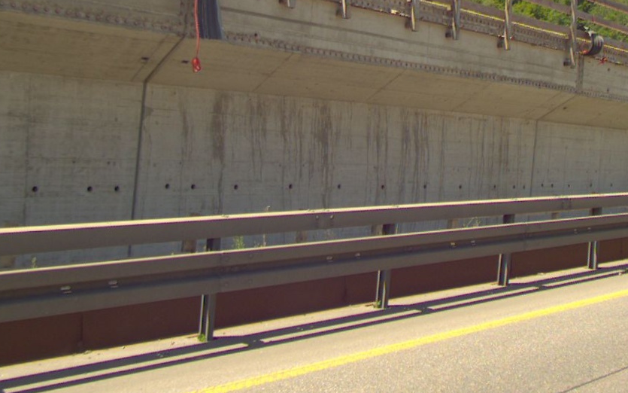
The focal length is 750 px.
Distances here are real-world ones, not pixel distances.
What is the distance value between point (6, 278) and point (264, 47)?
15.2 ft

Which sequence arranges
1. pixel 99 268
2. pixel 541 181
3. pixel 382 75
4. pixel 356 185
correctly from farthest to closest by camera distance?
pixel 541 181
pixel 356 185
pixel 382 75
pixel 99 268

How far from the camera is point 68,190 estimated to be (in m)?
9.94

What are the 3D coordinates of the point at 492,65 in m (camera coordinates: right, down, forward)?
(3.43, -2.40, 14.13)

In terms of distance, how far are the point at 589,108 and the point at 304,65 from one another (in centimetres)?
910

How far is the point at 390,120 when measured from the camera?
1386 centimetres

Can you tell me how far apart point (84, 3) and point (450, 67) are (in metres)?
6.89

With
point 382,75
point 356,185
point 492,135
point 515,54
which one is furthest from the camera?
point 492,135

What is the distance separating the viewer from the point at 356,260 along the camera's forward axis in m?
6.63

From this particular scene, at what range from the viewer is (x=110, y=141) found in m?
10.3

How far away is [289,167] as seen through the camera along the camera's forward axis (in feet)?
40.6

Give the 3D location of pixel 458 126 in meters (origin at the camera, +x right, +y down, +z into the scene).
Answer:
(2.96, -1.37, 15.17)

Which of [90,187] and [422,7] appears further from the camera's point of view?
[422,7]

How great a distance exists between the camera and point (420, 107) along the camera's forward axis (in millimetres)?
14388

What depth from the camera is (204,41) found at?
998 centimetres

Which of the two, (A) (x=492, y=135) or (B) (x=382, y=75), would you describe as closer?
(B) (x=382, y=75)

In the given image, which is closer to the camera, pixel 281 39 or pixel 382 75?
pixel 281 39

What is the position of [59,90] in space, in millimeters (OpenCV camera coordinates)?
(-3328, -1334, 9734)

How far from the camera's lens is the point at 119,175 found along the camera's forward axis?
10.4 metres

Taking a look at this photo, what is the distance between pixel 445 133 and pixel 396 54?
309 centimetres

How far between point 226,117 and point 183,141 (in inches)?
33.2

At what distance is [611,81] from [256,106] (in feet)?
31.3

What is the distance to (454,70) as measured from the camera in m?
13.4
